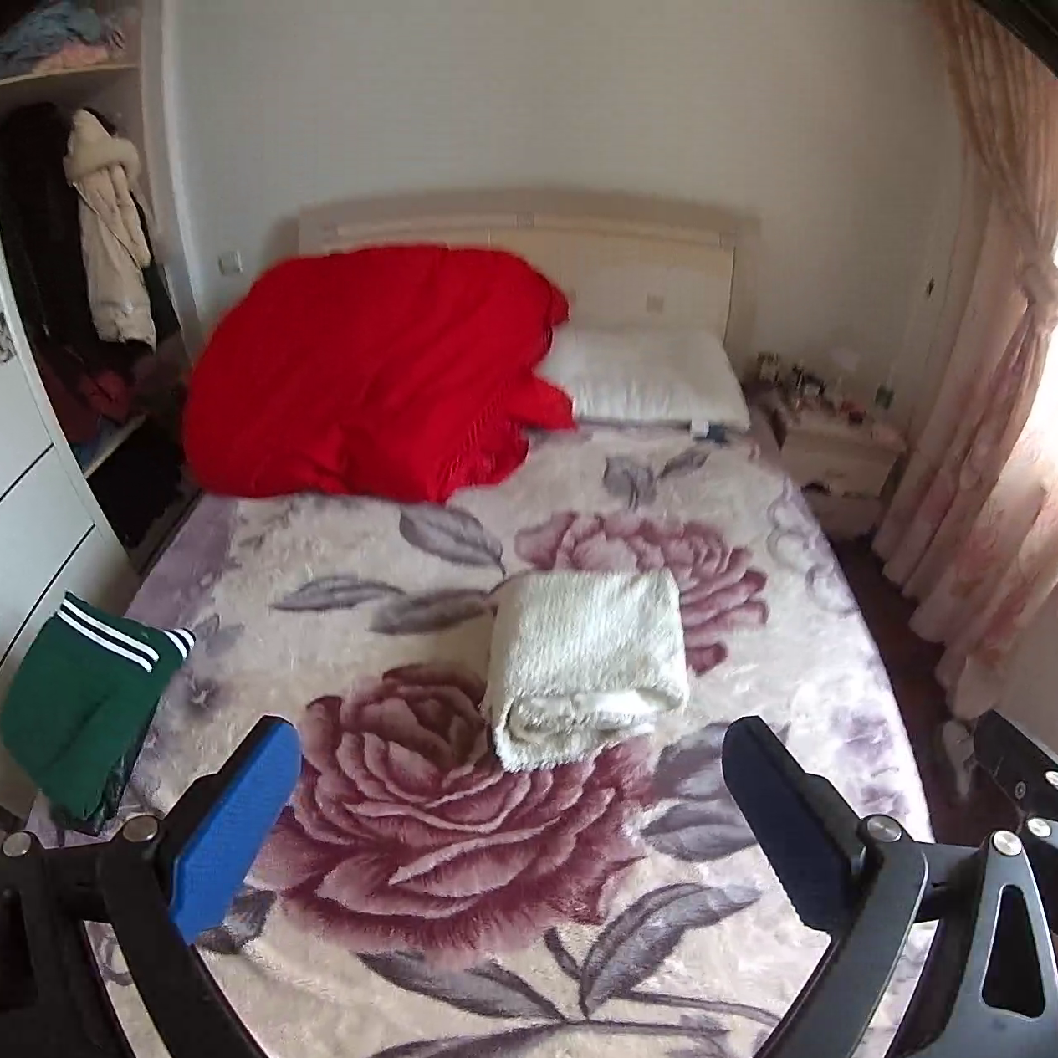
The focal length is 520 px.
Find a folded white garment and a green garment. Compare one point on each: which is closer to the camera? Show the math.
Folded white garment: at (588, 660), depth ≈ 58.1 cm
Green garment: at (85, 712), depth ≈ 50.4 cm
Compare the depths: 50.4 < 58.1
Closer: green garment
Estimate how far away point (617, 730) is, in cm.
57.7
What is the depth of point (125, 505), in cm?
133.3
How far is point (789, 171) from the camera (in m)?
0.927
